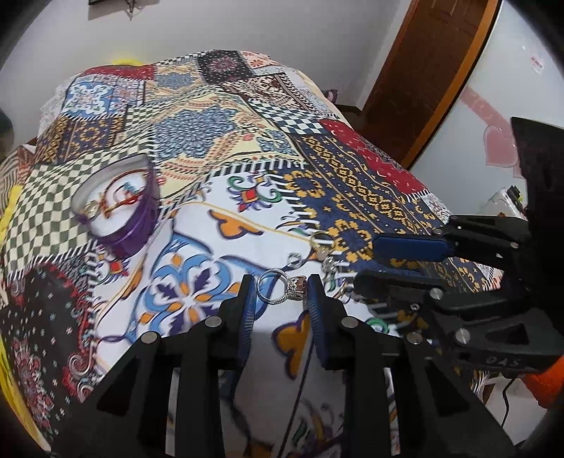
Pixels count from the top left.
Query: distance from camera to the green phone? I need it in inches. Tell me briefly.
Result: I can't spot any green phone.
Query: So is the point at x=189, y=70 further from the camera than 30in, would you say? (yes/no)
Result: No.
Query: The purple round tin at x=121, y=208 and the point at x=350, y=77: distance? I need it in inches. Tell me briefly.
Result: Close to 83.2in.
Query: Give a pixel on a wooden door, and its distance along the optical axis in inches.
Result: x=433, y=70, 40.7in
